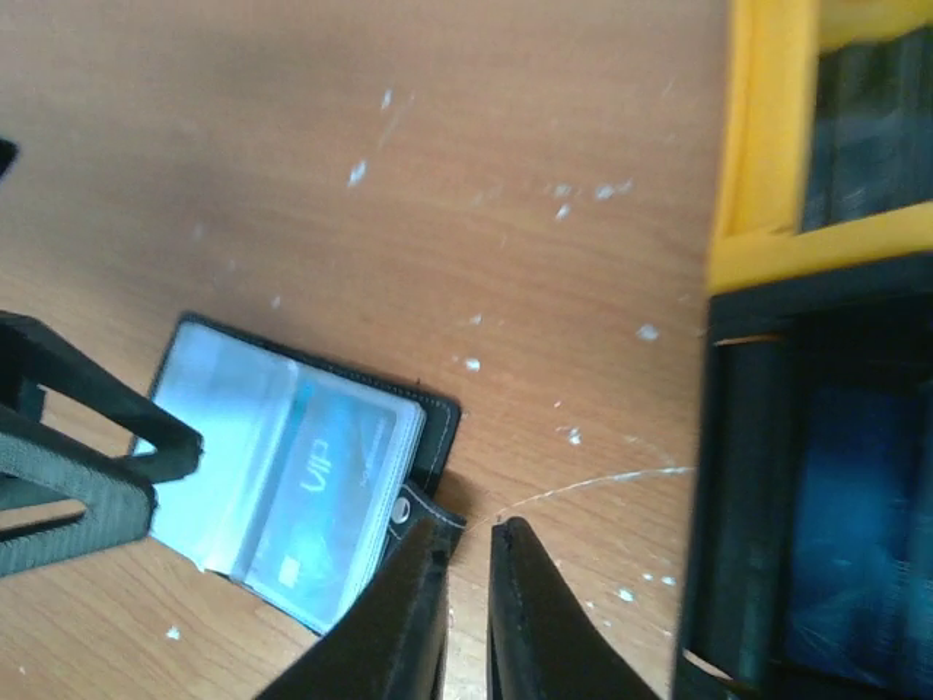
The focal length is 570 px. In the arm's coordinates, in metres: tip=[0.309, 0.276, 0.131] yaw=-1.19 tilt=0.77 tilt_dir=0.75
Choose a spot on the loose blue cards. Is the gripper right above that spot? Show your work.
Loose blue cards: pixel (846, 540)
Spot straight below the gripper: (585, 506)
Offset right in the picture: about 0.079 m
Offset up in the picture: about -0.009 m
Picture right, in the arm's axes = (cos(yaw), sin(yaw)) = (cos(-1.19), sin(-1.19)) = (0.372, -0.928)
Picture up, in the arm's axes = (-sin(yaw), cos(yaw)) = (0.928, 0.372)
Move = offset right * picture right + offset up * picture up = 0.079 * (0.372, -0.928) + (-0.009) * (0.928, 0.372) = (0.021, -0.077) m
Goal = tip + move = (0.309, 0.276) + (0.021, -0.077) = (0.330, 0.199) m
Length of the move = sqrt(0.021^2 + (-0.077)^2) = 0.080 m
Lined up (within 0.02 m)? 0.080 >= 0.02, so no
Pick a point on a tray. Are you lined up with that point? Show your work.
Tray: pixel (751, 146)
Spot straight below the gripper: (585, 506)
Offset right in the picture: about 0.062 m
Offset up in the picture: about 0.107 m
Picture right, in the arm's axes = (cos(yaw), sin(yaw)) = (cos(-1.19), sin(-1.19)) = (0.372, -0.928)
Picture up, in the arm's axes = (-sin(yaw), cos(yaw)) = (0.928, 0.372)
Move = offset right * picture right + offset up * picture up = 0.062 * (0.372, -0.928) + 0.107 * (0.928, 0.372) = (0.122, -0.018) m
Goal = tip + move = (0.309, 0.276) + (0.122, -0.018) = (0.431, 0.258) m
Length of the move = sqrt(0.122^2 + (-0.018)^2) = 0.123 m
Lined up (within 0.02 m)? 0.123 >= 0.02, so no
